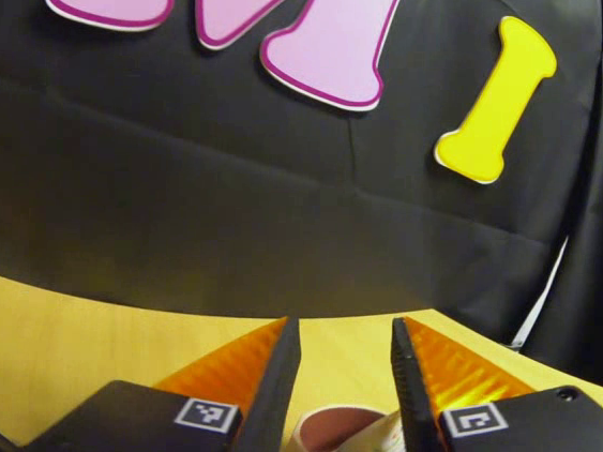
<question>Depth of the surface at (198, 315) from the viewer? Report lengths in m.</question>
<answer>0.385 m.</answer>
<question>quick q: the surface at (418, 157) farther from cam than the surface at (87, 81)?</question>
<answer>Yes.</answer>
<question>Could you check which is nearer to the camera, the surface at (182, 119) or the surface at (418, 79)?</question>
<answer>The surface at (182, 119).</answer>
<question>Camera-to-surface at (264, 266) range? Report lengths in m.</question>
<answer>0.386 m.</answer>
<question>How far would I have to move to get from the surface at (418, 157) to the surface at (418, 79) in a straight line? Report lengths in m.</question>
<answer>0.112 m.</answer>
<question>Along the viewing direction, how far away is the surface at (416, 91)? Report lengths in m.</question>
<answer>0.359 m.</answer>
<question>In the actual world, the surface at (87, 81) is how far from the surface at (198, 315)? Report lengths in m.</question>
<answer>0.301 m.</answer>
